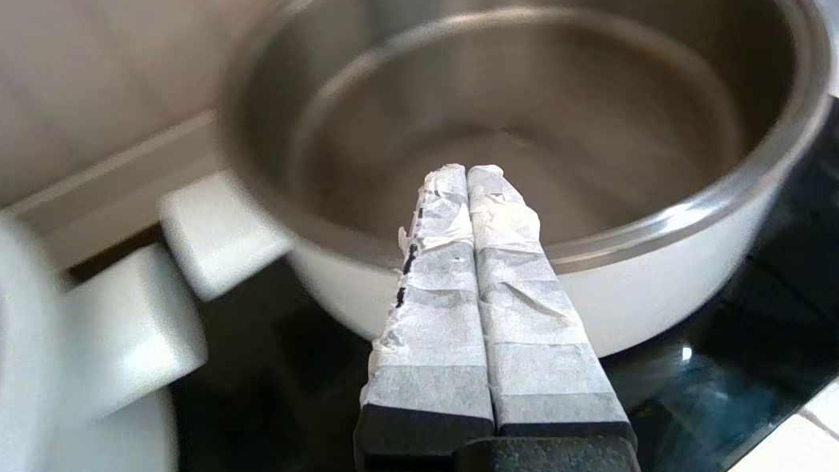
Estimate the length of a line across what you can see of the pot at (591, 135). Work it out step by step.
Real size ~ 28.3 cm
Endpoints: (222, 108), (803, 151)
Size in the image = sqrt((803 - 222)**2 + (151 - 108)**2) = 583 px
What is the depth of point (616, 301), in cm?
22.7
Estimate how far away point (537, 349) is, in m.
0.083
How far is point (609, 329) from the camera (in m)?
0.246
